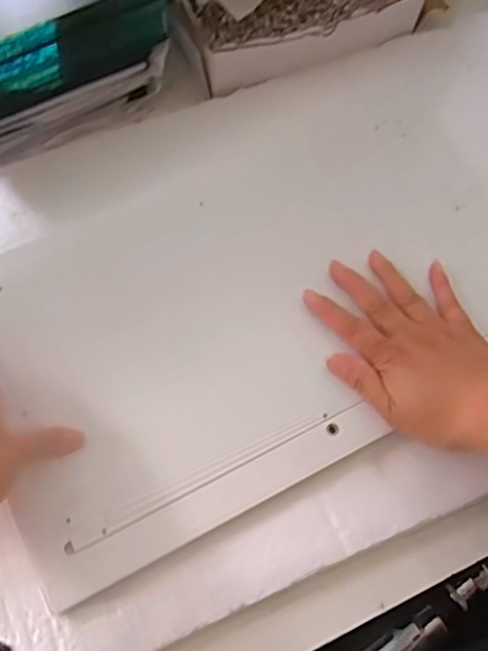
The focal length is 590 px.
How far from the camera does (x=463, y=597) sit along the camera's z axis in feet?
1.378

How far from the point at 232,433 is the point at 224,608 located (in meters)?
0.113

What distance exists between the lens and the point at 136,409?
16.63 inches

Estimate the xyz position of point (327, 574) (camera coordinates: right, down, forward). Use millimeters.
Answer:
(57, 171, 395)

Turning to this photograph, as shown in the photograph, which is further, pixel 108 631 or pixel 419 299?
pixel 419 299

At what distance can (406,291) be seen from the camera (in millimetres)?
436

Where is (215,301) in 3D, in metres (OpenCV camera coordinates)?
(-0.025, -0.020, 0.511)

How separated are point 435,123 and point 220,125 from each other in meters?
0.208

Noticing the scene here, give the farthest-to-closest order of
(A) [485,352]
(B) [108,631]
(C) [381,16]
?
(C) [381,16] → (A) [485,352] → (B) [108,631]

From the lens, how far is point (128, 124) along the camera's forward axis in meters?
0.551

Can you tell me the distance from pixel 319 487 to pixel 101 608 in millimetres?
161

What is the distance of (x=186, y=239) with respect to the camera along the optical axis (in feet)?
1.794

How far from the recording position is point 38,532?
14.54 inches

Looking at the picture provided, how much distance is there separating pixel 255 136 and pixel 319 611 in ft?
1.461

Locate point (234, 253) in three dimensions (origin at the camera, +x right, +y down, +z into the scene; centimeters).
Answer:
(-0.9, -6.4, 53.8)

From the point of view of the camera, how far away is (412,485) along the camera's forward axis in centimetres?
40.4

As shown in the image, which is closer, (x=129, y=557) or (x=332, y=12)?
(x=129, y=557)

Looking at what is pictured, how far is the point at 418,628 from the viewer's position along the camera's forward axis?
1.322ft

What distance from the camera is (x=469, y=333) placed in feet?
1.369

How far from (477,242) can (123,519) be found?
1.111ft

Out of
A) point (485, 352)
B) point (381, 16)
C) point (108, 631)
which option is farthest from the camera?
point (381, 16)

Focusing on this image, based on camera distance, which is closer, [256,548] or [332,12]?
[256,548]

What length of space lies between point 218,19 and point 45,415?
0.409m
